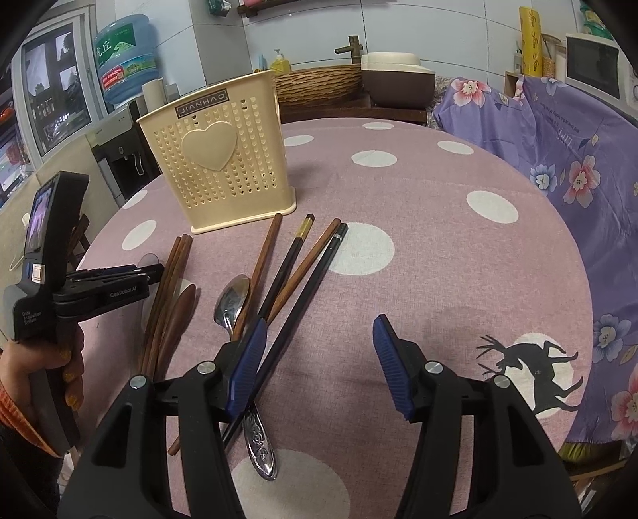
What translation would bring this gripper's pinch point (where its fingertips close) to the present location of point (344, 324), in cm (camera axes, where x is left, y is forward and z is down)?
(-1.6, 3.5, 1.0)

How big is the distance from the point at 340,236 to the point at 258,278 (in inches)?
3.25

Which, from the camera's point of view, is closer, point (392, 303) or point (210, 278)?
point (392, 303)

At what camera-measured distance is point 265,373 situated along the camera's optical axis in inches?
5.60

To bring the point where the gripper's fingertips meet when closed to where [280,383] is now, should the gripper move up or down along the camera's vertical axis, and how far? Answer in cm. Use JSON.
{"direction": "down", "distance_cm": 4.3}

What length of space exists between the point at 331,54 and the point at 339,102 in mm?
430

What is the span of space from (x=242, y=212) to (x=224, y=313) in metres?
0.13

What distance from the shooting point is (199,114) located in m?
0.17

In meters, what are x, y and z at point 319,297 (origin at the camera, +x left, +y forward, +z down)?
(0.000, 0.183, 0.030)

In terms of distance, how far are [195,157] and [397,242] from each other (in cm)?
20.9

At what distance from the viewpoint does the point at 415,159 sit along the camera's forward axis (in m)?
0.34

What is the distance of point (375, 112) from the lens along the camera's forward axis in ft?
2.12

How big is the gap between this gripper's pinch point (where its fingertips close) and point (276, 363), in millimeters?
49

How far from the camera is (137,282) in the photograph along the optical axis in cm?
14.7

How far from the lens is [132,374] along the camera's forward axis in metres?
0.14

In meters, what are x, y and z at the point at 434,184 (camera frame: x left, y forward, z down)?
(-0.147, 0.279, -0.094)

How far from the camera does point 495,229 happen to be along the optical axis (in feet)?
0.68

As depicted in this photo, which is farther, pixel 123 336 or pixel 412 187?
pixel 412 187

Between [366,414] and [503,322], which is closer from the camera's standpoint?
[366,414]

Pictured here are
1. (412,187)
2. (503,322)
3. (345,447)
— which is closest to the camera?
(345,447)

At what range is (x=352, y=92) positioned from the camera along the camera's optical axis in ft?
2.39

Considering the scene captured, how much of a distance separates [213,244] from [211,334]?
4.47 inches

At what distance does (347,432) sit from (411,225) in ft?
0.62

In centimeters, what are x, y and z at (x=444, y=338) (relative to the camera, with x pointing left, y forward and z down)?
(-8.3, 14.3, 5.4)

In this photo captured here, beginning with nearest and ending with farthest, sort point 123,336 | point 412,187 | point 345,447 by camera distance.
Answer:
point 345,447 < point 123,336 < point 412,187

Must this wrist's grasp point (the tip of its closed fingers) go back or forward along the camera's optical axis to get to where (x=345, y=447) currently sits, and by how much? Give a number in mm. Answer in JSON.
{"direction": "back", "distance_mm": 24}

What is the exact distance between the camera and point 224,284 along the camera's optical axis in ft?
0.68
